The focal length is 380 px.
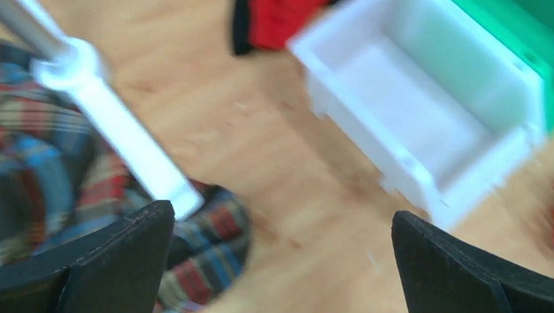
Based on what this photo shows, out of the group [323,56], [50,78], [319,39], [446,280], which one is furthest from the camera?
[50,78]

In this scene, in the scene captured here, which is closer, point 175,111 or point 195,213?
point 195,213

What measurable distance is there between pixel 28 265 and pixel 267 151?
0.27 metres

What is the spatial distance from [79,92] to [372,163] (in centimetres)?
27.2

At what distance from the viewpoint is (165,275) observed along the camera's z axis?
302 mm

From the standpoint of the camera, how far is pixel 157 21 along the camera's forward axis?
39.8cm

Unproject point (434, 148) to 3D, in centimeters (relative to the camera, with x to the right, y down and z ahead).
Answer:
(14.1, -0.7, 33.9)

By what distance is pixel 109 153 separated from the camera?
320mm

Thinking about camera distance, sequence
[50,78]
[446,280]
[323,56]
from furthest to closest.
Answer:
[50,78] > [323,56] > [446,280]

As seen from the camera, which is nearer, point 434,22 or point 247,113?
point 434,22

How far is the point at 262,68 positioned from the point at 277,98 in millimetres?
36

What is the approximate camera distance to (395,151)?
26.1 cm

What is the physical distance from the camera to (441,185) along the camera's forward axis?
1.062 ft

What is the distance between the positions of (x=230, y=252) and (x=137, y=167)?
0.351 ft

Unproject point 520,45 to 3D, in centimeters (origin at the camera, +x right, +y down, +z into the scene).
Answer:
(17.9, -8.2, 27.7)

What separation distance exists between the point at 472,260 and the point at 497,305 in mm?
18

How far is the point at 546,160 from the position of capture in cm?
32.9

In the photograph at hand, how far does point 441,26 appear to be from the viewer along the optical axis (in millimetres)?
304

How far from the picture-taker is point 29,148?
0.975 feet

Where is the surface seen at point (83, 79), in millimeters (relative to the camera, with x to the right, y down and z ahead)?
(-177, -71, 351)

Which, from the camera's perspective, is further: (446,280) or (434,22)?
(434,22)

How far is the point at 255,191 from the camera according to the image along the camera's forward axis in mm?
339

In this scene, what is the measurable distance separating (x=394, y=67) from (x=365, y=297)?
0.21m
